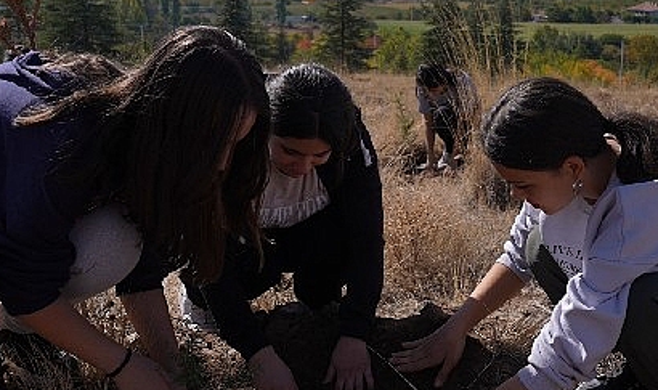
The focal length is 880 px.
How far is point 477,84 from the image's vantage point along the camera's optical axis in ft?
18.0

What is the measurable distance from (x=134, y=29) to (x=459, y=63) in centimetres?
3326

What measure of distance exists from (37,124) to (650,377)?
1.43 meters

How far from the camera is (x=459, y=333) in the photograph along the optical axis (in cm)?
232

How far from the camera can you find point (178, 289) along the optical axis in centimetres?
310

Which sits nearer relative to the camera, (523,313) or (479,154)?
(523,313)

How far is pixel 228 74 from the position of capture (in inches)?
63.9

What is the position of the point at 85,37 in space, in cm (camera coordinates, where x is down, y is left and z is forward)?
(-358, 554, 2055)

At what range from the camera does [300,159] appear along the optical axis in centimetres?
217

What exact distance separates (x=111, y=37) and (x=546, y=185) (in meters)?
22.9

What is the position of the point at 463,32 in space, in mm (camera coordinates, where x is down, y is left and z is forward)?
(-1050, -870, 5729)

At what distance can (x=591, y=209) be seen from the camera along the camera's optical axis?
191 centimetres

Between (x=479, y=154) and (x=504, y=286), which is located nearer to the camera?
(x=504, y=286)

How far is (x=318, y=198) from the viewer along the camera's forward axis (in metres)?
2.50

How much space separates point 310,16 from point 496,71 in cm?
7159

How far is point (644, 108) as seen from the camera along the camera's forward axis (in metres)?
9.20

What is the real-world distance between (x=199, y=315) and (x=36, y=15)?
1060 mm

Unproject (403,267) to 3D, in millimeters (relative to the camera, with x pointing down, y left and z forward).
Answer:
(265, -274, 3216)

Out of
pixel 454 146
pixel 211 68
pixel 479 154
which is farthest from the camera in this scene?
pixel 454 146

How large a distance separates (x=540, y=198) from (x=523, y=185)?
0.05 metres

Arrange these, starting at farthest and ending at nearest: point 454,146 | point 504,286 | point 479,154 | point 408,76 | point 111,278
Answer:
point 408,76 → point 454,146 → point 479,154 → point 504,286 → point 111,278

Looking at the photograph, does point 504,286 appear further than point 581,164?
Yes

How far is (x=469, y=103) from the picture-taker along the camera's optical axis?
5.24 m
